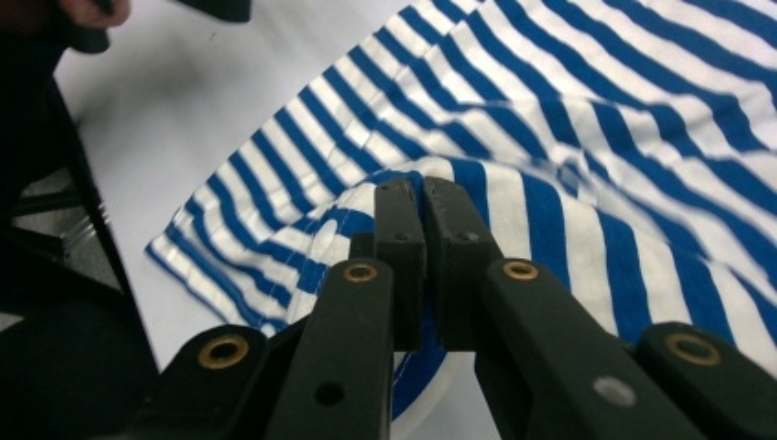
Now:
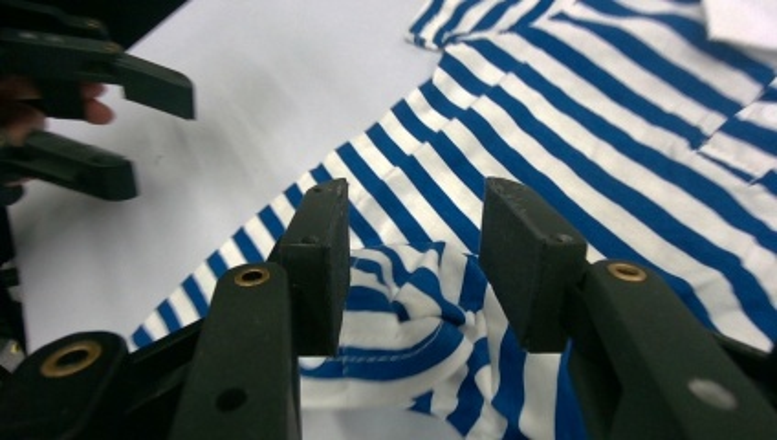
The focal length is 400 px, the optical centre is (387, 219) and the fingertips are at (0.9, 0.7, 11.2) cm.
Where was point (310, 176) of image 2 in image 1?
[349, 60]
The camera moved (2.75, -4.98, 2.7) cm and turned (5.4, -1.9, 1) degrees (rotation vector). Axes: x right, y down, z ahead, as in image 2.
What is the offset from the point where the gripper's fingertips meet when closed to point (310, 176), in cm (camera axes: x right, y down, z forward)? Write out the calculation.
Same point in image 1: (349, 60)
Lens distortion: small
Without the rotation = (349, 60) rotated by (-5.4, 1.9, -1) degrees = (361, 103)
Parallax in y = 103 - 176 = -73 px
Pixels from centre = 103 - 219 = -116 px
Depth = (focal length * move down - pixels from centre * move ahead) / parallax = (400 * (-4.98) - (-116) * 2.7) / (-73) = (-1992 - (-313.2)) / (-73) = -1678.8 / (-73) = 23.0 cm
Right of the camera = (x - centre x) * depth / focal length = (310 - 387) * 23.0 / 400 = -4.4 cm
Down from the camera = (y - centre y) * depth / focal length = (176 - 219) * 23.0 / 400 = -2.5 cm
From the fingertips = (right, down, depth) - fingertips = (-4.4, -2.5, 23.0) - (0.9, 0.7, 11.2) = (-5.3, -3.2, 11.8) cm
Is that point where the fingertips would close? no
